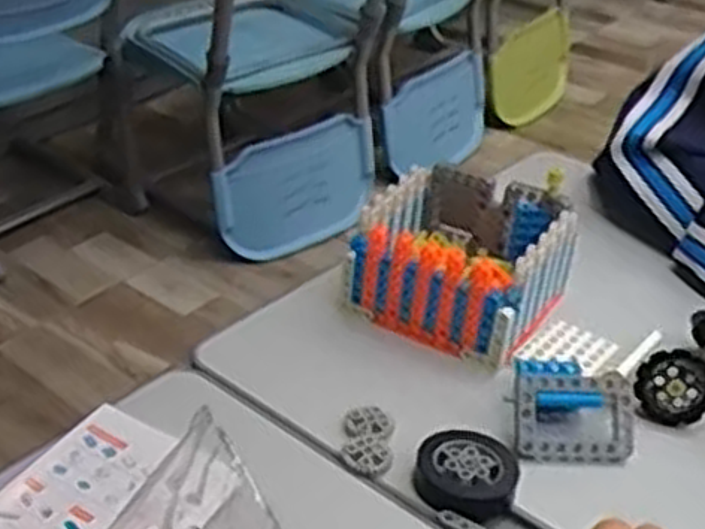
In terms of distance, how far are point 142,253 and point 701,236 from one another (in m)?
1.32

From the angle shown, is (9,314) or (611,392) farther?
(9,314)

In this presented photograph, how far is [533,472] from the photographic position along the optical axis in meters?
0.64

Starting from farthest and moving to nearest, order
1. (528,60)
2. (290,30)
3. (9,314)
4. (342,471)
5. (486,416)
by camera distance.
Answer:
(528,60) > (290,30) > (9,314) > (486,416) > (342,471)

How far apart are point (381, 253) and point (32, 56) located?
1.21m

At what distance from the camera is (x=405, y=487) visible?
2.041 ft

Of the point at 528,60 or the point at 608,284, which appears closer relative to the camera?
the point at 608,284

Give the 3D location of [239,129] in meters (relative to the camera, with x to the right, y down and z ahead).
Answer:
(-0.245, -0.293, 2.158)

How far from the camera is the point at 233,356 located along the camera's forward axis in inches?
27.28

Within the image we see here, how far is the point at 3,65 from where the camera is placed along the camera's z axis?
66.24 inches

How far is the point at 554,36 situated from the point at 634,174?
5.066 feet

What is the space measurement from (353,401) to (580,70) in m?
2.19

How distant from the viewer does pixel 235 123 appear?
214.7 cm

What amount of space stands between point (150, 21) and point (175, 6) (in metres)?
0.06

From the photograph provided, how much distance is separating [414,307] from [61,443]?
0.879ft

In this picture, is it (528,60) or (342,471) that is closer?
(342,471)

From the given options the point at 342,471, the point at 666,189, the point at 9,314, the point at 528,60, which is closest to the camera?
the point at 342,471

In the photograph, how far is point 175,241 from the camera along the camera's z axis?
1.97 m

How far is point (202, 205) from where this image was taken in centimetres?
210.1

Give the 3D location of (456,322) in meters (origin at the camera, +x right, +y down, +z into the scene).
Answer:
(0.070, 0.040, 0.720)

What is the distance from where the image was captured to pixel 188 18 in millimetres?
1912

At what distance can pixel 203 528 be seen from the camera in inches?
16.75

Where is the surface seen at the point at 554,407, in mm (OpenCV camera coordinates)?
(124, 90, 658)
